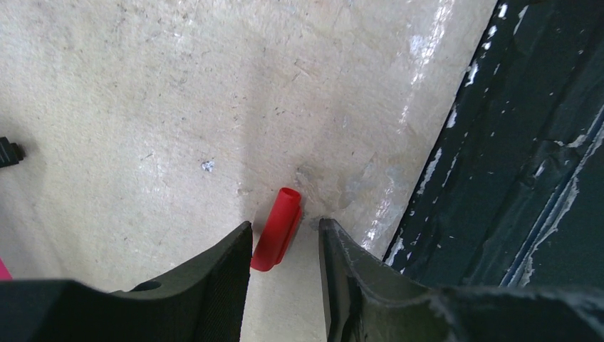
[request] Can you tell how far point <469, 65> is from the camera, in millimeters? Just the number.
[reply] 130
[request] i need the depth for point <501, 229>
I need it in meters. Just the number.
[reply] 0.145
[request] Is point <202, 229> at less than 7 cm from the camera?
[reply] nope
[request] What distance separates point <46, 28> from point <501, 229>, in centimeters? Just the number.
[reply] 22.4
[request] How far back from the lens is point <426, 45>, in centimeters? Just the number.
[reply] 12.9
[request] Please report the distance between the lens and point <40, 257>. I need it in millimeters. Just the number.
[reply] 159
